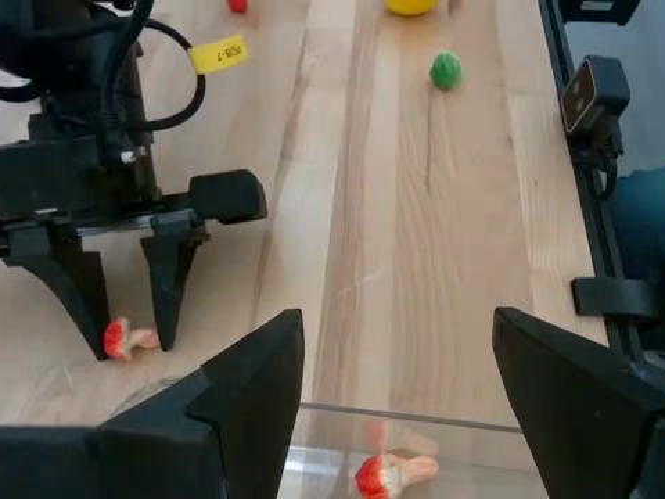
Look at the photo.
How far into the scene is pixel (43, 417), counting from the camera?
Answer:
276mm
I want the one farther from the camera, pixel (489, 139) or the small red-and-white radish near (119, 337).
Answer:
Pixel (489, 139)
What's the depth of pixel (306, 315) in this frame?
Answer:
299mm
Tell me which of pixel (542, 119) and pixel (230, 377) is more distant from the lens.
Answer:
Pixel (542, 119)
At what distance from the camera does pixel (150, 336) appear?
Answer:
289mm
